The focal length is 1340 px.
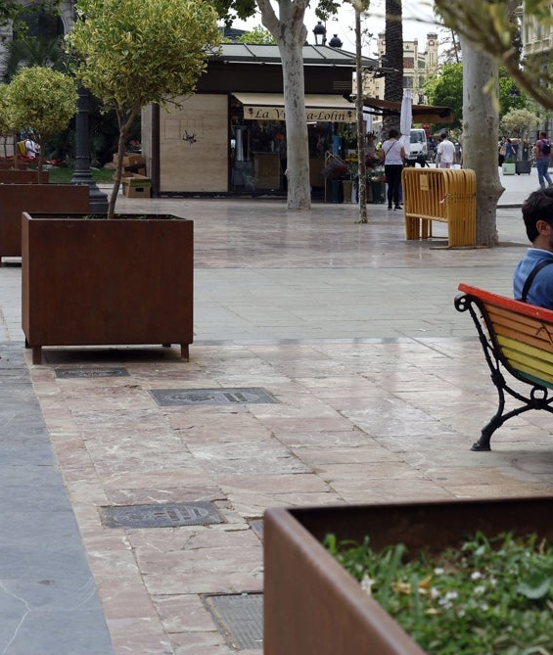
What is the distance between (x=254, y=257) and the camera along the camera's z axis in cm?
1700

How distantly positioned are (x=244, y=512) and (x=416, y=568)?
2.79 metres

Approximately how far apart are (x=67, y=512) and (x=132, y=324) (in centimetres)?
375

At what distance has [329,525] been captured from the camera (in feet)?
8.00

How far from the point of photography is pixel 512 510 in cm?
250

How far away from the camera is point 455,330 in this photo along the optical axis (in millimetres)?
10449

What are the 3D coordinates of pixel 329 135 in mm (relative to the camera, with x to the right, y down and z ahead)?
(1501, -5449, 38028)

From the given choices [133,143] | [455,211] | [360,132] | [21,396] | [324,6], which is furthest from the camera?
[133,143]

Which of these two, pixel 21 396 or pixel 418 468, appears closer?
pixel 418 468

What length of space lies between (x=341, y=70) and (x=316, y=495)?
34.1 meters

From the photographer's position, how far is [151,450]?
6186 mm

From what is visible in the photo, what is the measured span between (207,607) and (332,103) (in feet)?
112

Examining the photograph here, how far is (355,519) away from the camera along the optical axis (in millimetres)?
2441

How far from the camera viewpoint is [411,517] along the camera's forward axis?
8.05ft

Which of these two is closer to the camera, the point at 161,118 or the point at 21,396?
the point at 21,396

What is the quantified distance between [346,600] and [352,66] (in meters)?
37.4

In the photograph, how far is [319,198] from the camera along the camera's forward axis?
123 feet

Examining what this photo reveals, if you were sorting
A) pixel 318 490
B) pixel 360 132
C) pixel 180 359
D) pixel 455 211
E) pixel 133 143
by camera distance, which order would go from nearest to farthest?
pixel 318 490
pixel 180 359
pixel 455 211
pixel 360 132
pixel 133 143

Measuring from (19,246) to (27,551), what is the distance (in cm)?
1130

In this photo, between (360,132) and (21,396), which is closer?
(21,396)

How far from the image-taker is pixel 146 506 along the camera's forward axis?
5.22 metres

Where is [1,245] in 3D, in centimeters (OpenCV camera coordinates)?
(-319, -95, 1558)

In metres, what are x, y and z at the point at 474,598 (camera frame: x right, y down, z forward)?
(0.33, 0.46, 2.26)
